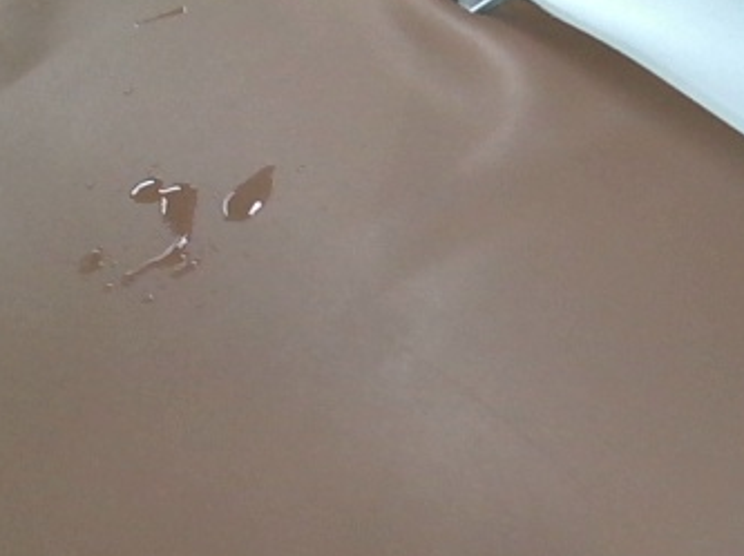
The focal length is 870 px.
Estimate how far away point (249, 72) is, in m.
0.757
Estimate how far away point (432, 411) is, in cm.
50.3
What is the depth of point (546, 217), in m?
0.551
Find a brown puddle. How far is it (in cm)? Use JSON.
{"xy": [251, 195], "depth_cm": 66.5}
